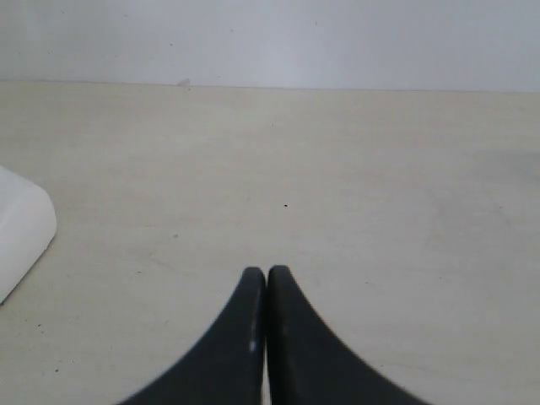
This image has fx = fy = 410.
the depth at point (115, 217)? -> 432 mm.
what depth is point (450, 283) at -> 352 mm.
Point (434, 229) and point (244, 59): which one is nearer to the camera? -> Point (434, 229).
What distance separates point (486, 231) from the camera? -> 403 mm.
I'd like the distance from the camera to point (403, 24). -> 616 mm.
